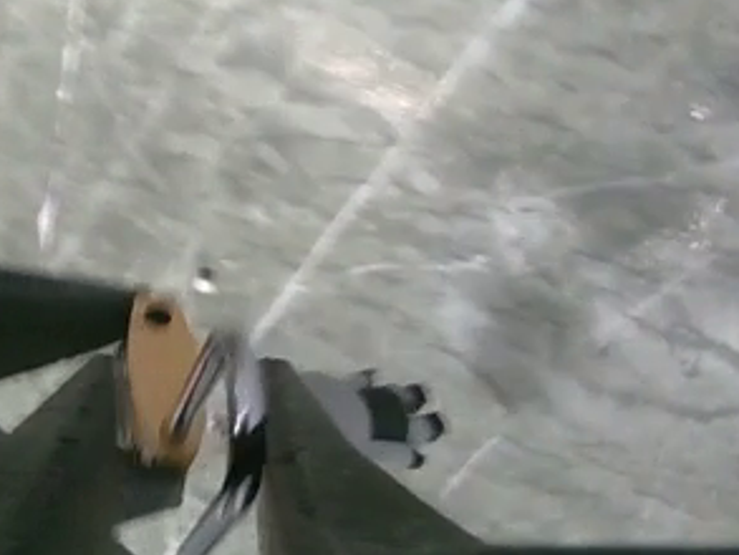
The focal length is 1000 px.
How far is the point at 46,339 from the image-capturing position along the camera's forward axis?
0.576 ft

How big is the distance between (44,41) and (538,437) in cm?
22.6

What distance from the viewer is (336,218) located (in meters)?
0.297

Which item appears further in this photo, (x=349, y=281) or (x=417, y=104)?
(x=349, y=281)

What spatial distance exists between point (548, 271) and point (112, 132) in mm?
169

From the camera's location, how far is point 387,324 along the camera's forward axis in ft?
0.971

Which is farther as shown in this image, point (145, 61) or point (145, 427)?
point (145, 61)

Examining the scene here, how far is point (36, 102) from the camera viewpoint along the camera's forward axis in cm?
36.8

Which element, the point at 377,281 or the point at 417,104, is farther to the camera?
the point at 377,281

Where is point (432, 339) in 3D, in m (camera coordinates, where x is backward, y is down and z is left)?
(-0.287, 0.017, -0.017)

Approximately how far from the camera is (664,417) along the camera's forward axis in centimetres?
25.4

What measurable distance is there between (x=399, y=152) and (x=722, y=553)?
0.806 feet

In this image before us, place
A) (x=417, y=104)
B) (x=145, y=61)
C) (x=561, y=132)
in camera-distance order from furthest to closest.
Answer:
(x=145, y=61), (x=417, y=104), (x=561, y=132)

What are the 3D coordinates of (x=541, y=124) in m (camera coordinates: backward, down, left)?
(-0.253, -0.038, -0.041)

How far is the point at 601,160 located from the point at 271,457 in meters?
0.163

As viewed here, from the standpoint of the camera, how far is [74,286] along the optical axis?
169mm

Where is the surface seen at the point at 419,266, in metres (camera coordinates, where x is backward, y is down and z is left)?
(-0.284, -0.003, -0.013)

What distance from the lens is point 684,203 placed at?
0.780ft

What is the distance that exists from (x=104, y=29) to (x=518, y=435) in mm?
193

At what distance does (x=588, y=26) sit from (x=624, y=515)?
4.86 inches

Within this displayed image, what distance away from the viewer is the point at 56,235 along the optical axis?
38.0 centimetres

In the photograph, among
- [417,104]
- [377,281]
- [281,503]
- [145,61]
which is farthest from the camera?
[145,61]

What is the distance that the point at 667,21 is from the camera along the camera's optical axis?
0.754 ft
